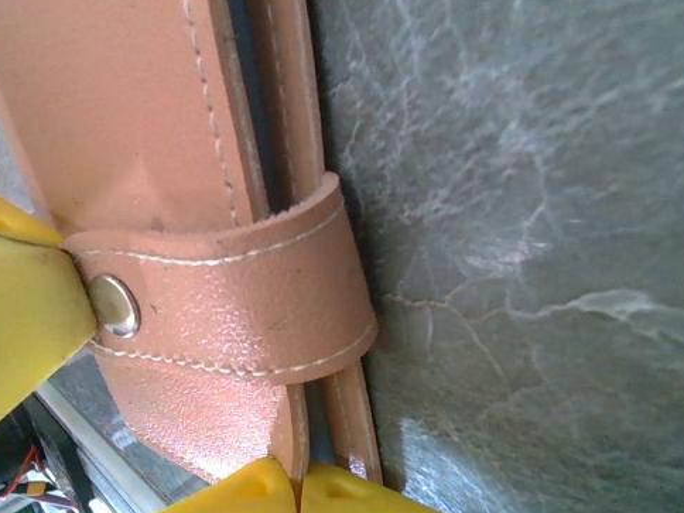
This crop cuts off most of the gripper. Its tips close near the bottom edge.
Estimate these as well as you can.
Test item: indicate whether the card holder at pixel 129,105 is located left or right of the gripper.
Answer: My answer: left.
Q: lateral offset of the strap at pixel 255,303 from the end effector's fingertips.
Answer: Should be 0.6cm to the left.
